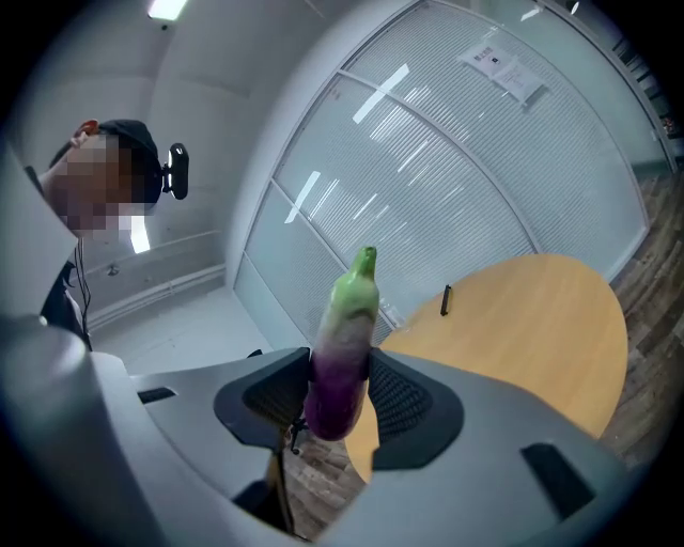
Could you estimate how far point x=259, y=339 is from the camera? 2.56m
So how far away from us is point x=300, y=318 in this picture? 1.81m
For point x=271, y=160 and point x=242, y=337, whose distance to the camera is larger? point x=242, y=337
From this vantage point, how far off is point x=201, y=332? 2.08m
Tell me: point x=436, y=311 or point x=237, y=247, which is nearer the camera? point x=436, y=311
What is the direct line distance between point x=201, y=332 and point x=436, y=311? 3.21m
